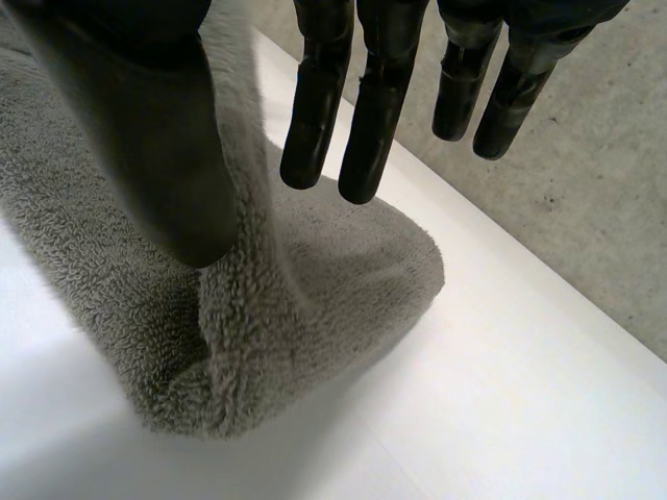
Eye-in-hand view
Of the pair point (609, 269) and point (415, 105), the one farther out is point (415, 105).
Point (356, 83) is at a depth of 765 millimetres.
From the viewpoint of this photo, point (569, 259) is 609 millimetres away.
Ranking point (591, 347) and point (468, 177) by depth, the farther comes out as point (468, 177).
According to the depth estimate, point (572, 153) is 589 millimetres from the camera.
